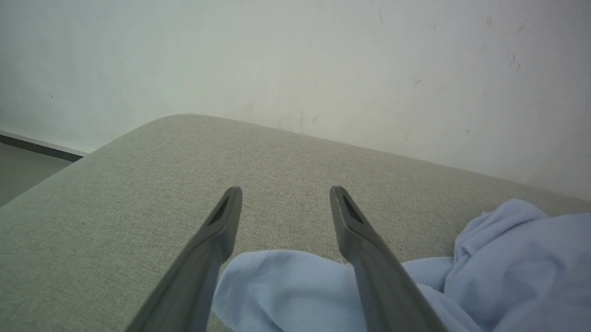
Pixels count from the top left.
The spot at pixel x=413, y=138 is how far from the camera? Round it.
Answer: The camera is 56 centimeters from the spot at pixel x=413, y=138.
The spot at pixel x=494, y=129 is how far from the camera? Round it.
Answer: The camera is 51 centimeters from the spot at pixel x=494, y=129.
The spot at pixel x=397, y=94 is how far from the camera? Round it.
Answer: The camera is 51 centimeters from the spot at pixel x=397, y=94.
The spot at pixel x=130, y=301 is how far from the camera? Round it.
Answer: The camera is 16 centimeters from the spot at pixel x=130, y=301.
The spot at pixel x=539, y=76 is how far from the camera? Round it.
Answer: The camera is 44 centimeters from the spot at pixel x=539, y=76.
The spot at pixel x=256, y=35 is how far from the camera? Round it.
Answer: The camera is 51 centimeters from the spot at pixel x=256, y=35.
